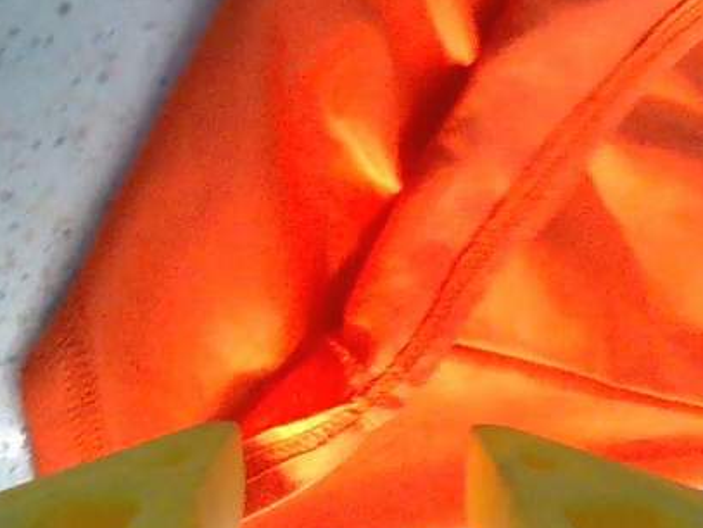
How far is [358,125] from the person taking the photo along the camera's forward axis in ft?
0.62

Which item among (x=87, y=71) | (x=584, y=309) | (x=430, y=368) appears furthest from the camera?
(x=584, y=309)

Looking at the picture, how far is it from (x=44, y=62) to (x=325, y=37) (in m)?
0.07

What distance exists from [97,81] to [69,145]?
0.02 m

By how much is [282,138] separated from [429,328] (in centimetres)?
6.9

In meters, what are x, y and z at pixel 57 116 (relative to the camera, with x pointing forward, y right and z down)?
(0.153, -0.068, -0.034)

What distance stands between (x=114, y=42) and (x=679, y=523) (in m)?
0.15

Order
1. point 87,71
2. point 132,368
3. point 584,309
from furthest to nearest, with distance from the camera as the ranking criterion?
1. point 584,309
2. point 132,368
3. point 87,71

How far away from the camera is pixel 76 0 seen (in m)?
0.15

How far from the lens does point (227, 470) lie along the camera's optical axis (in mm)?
86

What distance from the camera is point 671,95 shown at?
25.3 cm

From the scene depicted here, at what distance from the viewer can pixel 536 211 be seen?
212 millimetres

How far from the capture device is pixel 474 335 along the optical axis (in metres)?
0.24

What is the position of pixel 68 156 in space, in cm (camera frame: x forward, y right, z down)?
(15.7, -6.7, -2.6)

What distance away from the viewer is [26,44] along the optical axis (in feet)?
0.48

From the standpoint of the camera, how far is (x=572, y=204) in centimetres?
24.6

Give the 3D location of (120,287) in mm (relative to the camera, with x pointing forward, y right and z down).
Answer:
(171, -59, 6)

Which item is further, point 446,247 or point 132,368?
point 446,247

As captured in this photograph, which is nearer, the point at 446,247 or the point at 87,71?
the point at 87,71

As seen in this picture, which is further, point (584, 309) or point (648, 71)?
point (584, 309)

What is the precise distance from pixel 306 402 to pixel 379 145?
7.6cm

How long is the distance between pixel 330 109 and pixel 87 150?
6.5 centimetres

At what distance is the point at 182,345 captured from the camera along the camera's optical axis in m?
0.18
